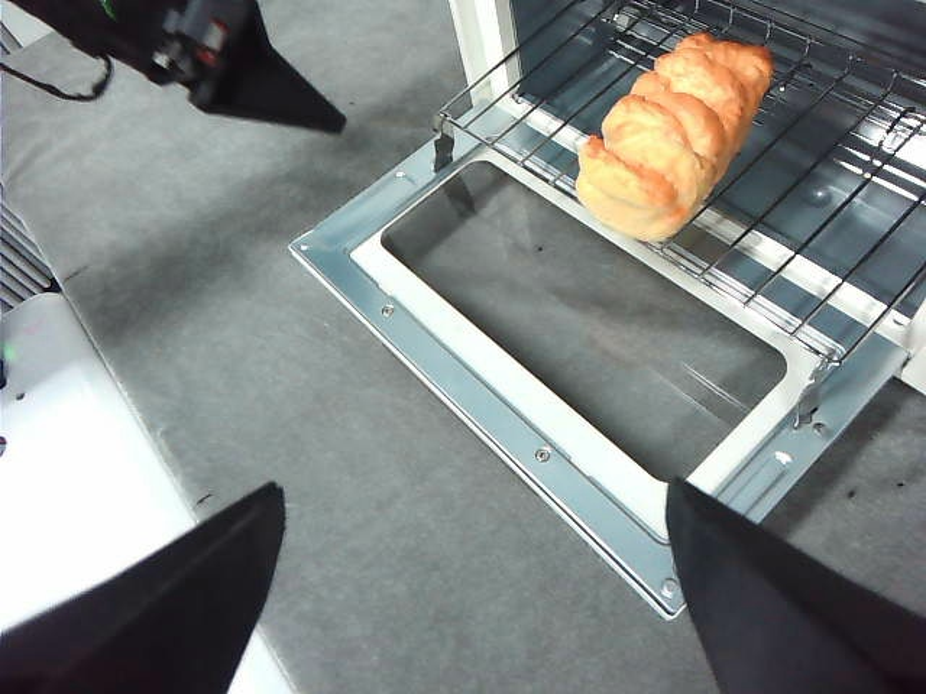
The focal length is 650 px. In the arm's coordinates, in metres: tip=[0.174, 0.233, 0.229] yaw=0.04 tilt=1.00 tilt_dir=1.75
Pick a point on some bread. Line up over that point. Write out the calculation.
Bread: pixel (673, 133)
Where the gripper would land: (573, 674)
Error right in the image ≈ 0.069 m
Error up in the image ≈ 0.188 m
Image right, in the arm's axes = (cos(yaw), sin(yaw)) = (cos(0.04), sin(0.04)) = (0.999, 0.040)
Image up, in the arm's axes = (-sin(yaw), cos(yaw)) = (-0.040, 0.999)
Move = error right × image right + error up × image up = 0.069 × (0.999, 0.040) + 0.188 × (-0.040, 0.999) = (0.061, 0.191) m
Goal = tip + move = (0.174, 0.233) + (0.061, 0.191) = (0.235, 0.424) m
Distance to move = √(0.061² + 0.191²) = 0.201 m
Already lined up (within 0.02 m)? 0.201 ≥ 0.02, so no
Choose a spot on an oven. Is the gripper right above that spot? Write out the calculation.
Oven: pixel (618, 365)
Where the gripper would land: (573, 674)
Error right in the image ≈ 0.038 m
Error up in the image ≈ 0.151 m
Image right, in the arm's axes = (cos(yaw), sin(yaw)) = (cos(0.04), sin(0.04)) = (0.999, 0.040)
Image up, in the arm's axes = (-sin(yaw), cos(yaw)) = (-0.040, 0.999)
Move = error right × image right + error up × image up = 0.038 × (0.999, 0.040) + 0.151 × (-0.040, 0.999) = (0.032, 0.152) m
Goal = tip + move = (0.174, 0.233) + (0.032, 0.152) = (0.206, 0.385) m
Distance to move = √(0.032² + 0.152²) = 0.155 m
Lined up (within 0.02 m)? 0.155 ≥ 0.02, so no
